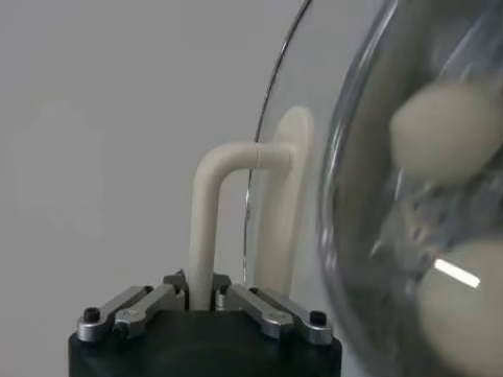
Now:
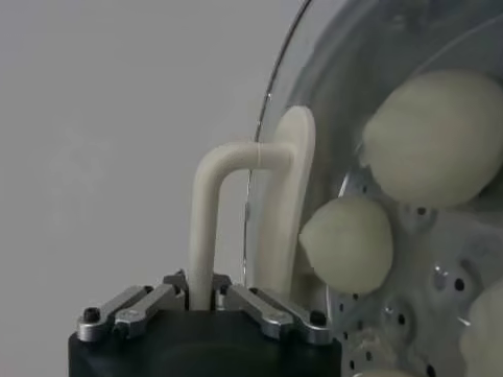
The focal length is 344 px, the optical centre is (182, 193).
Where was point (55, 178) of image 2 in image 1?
[107, 90]
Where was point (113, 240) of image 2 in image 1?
[156, 163]
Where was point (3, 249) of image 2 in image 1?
[47, 159]
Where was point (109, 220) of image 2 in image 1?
[155, 142]
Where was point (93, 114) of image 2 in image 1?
[153, 26]
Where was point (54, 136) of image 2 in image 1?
[111, 45]
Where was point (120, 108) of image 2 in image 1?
[182, 22]
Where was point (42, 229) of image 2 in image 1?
[87, 143]
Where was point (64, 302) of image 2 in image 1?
[101, 220]
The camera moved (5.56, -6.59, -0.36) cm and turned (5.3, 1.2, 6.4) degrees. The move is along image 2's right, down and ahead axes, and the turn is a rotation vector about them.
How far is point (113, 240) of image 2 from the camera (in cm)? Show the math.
Same point in image 1: (156, 163)
Lens distortion: small
With the camera's turn undone = (156, 163) rotated by (-5.3, -1.2, -6.4) degrees = (147, 198)
Shift in y = 198 − 240 = -42 px
Pixels from centre = 198 − 193 = 5 px
Depth = (focal length × move down − pixels from centre × move ahead) / shift = (344 × (-6.59) − 5 × (-0.36)) / (-42) = (-2266.96 − (-1.8)) / (-42) = -2265.16 / (-42) = 53.9 cm
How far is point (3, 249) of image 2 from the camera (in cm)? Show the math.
Same point in image 1: (47, 159)
Lens distortion: small
With the camera's turn undone = (47, 159) rotated by (-5.3, -1.2, -6.4) degrees = (38, 206)
Shift in y = 206 − 249 = -43 px
Pixels from centre = 206 − 193 = 13 px
Depth = (focal length × move down − pixels from centre × move ahead) / shift = (344 × (-6.59) − 13 × (-0.36)) / (-43) = (-2266.96 − (-4.68)) / (-43) = -2262.28 / (-43) = 52.6 cm
